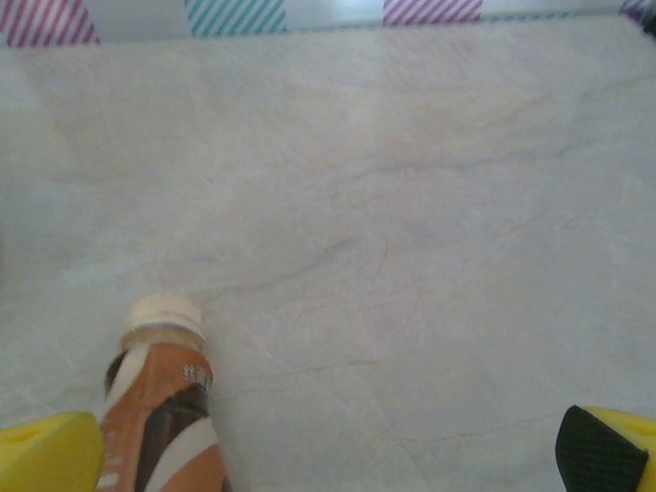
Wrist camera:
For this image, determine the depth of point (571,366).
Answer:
approximately 18.6 cm
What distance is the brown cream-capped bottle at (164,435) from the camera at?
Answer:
approximately 13.0 cm
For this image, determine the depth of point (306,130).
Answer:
approximately 30.3 cm
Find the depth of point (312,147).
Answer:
approximately 29.1 cm
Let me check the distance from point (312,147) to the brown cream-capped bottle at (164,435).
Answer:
approximately 20.2 cm
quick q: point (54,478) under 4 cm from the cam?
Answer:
no
